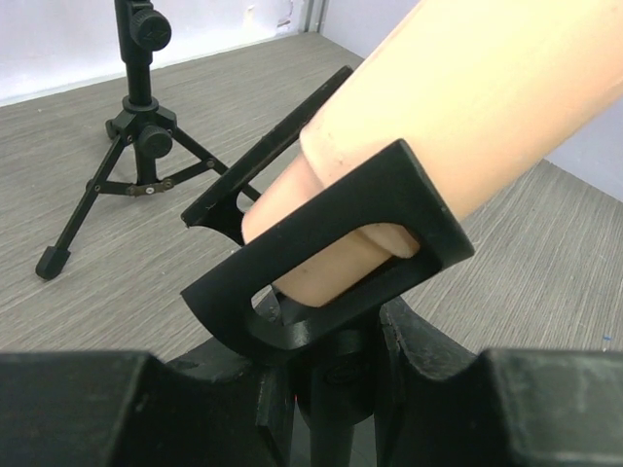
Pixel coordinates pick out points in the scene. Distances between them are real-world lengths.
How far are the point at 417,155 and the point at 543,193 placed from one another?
498 mm

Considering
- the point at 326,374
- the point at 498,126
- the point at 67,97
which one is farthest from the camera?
the point at 67,97

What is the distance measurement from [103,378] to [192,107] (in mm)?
467

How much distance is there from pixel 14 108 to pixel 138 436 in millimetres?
468

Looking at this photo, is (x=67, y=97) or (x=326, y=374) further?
(x=67, y=97)

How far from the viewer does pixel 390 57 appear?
6.5cm

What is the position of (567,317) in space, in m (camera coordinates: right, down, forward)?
(0.224, 0.074, 0.351)

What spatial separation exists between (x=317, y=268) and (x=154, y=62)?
20.56 inches

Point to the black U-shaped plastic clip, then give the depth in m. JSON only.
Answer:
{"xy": [357, 244], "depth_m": 0.071}

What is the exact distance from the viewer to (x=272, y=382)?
8.1 centimetres

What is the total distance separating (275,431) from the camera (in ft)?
0.279

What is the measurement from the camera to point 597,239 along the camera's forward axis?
1.443 feet

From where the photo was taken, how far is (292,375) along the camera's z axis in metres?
0.102

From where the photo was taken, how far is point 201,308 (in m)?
0.069

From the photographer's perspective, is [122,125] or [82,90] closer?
[122,125]

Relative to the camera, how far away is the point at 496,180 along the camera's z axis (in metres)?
0.067

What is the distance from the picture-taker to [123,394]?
3.4 centimetres

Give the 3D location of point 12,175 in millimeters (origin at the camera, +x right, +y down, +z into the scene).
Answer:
(-237, -46, 348)
